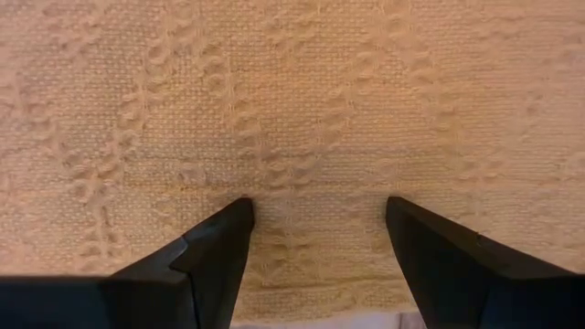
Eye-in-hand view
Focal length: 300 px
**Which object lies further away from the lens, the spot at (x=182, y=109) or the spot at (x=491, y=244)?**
the spot at (x=182, y=109)

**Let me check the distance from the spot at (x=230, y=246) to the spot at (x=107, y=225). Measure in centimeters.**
5.0 centimeters

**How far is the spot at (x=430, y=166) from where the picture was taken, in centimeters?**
10.1 centimeters

